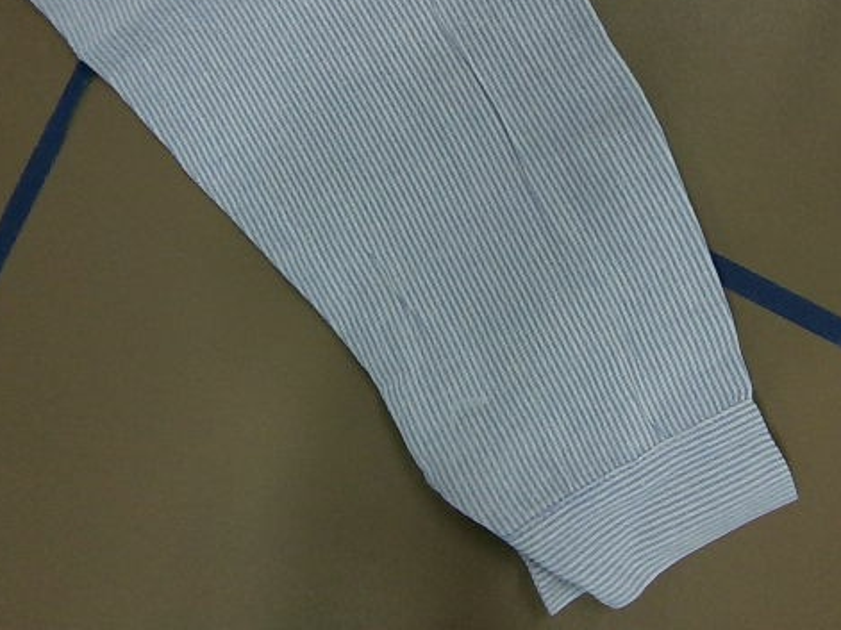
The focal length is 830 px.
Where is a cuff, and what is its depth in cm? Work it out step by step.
Pixel: (713, 477)
Opposite edges: (555, 576), (772, 441)
Size in pixels = √((772 − 555)² + (576 − 441)²) = 256 px
Actual size ≈ 9.3 cm
Depth = focal length × actual size / size in pixels = 830 × 9.3 / 256 = 30.2 cm
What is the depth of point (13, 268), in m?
0.328
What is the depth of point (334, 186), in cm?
31.8
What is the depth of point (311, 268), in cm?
31.5
